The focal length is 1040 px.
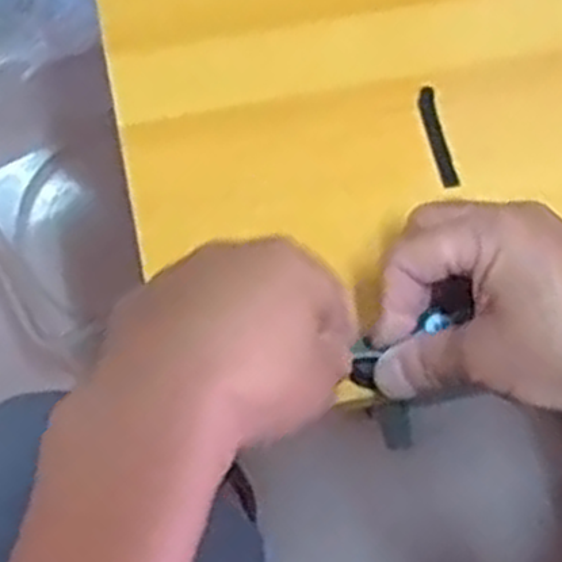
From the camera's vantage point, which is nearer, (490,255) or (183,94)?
(490,255)

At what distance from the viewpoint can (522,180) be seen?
1.707ft

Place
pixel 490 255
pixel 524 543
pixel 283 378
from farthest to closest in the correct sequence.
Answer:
pixel 524 543 > pixel 490 255 > pixel 283 378

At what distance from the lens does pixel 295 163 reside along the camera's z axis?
522 millimetres

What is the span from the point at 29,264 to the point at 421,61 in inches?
23.61

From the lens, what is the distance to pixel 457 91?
53.6 centimetres

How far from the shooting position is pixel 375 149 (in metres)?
0.525

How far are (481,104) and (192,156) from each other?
151 millimetres

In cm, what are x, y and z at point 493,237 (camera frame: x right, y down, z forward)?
(8.4, -1.7, 41.3)

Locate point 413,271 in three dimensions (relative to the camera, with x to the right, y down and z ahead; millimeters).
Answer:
(55, -4, 434)

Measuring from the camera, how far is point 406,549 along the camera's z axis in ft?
3.067

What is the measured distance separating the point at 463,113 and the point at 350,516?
1.622 ft

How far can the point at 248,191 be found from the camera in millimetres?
515

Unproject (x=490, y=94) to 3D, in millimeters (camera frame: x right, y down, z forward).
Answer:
(109, -97, 535)

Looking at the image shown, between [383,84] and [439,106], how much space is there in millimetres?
31

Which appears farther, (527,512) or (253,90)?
(527,512)

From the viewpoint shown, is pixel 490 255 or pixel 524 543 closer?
pixel 490 255

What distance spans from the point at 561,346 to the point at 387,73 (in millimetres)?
202

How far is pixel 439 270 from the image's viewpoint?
1.412 ft

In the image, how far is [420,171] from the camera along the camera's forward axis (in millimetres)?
519

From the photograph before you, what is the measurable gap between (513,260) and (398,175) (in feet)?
0.423

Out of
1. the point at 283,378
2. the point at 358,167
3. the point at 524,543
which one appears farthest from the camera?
the point at 524,543

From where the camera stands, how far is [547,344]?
0.395 meters
